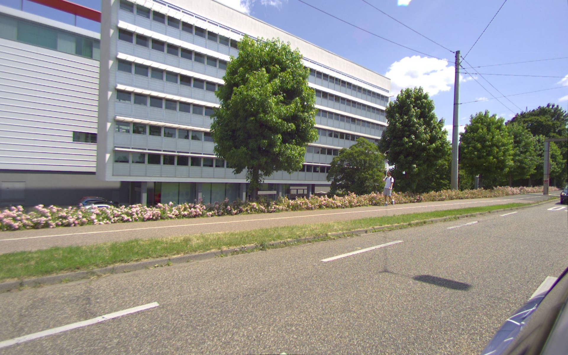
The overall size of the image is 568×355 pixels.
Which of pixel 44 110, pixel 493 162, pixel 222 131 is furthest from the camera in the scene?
pixel 44 110

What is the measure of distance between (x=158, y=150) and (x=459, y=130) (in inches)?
1272

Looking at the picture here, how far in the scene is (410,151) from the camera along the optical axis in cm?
1962

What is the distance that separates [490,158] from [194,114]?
33555 mm

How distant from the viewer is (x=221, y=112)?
1262cm

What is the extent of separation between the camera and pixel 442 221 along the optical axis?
35.4ft

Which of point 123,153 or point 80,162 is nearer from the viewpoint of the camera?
point 123,153

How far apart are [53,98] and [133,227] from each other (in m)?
47.2

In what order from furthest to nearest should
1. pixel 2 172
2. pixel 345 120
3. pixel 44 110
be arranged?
pixel 345 120 > pixel 44 110 > pixel 2 172

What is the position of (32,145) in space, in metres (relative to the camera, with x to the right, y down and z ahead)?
(-35.29, -3.93, 41.82)

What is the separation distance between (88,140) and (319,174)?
127ft

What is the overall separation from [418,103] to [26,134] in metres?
50.1

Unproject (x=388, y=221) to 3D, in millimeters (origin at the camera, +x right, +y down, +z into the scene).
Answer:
(3555, 1494, 9625)

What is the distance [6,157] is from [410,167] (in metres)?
50.5

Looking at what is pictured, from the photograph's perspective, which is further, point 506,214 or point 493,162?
point 493,162

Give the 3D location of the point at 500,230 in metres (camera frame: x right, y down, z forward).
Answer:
(6.60, 1.61, 8.78)

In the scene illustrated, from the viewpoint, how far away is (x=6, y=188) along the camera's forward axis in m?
40.3

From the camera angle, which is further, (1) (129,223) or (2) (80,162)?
(2) (80,162)

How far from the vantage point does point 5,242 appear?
6179mm

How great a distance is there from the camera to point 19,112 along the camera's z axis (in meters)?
41.0

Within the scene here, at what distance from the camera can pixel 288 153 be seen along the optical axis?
12.3 metres

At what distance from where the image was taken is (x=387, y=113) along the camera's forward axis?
69.1 ft

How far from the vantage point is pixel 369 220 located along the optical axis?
32.2 feet
